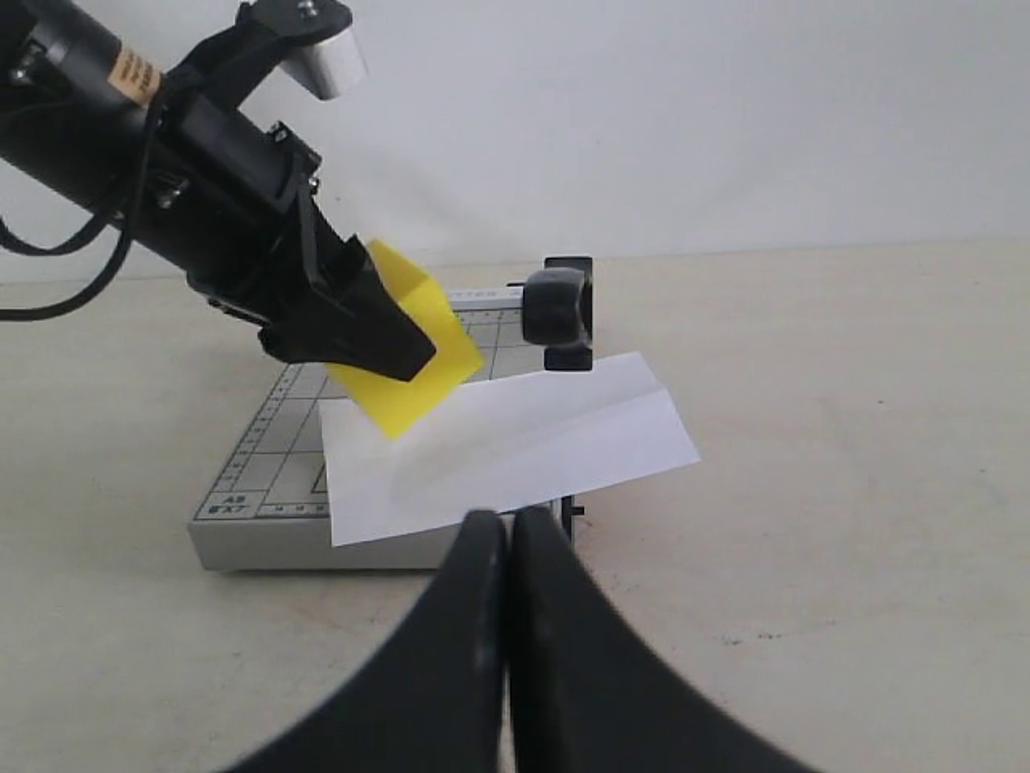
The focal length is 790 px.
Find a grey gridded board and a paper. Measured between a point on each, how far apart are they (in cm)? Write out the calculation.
Grey gridded board: at (263, 519), depth ≈ 37.8 cm
Paper: at (535, 438), depth ≈ 40.3 cm
Offset across the image ≈ 13.5 cm
Depth offset = 40.3 − 37.8 = 2.5 cm
Total distance = √(offset across the image² + depth offset²) = √(13.5² + 2.5²) = 13.7 cm
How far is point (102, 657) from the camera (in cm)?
36.5
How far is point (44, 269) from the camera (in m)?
0.75
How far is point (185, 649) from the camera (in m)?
0.36
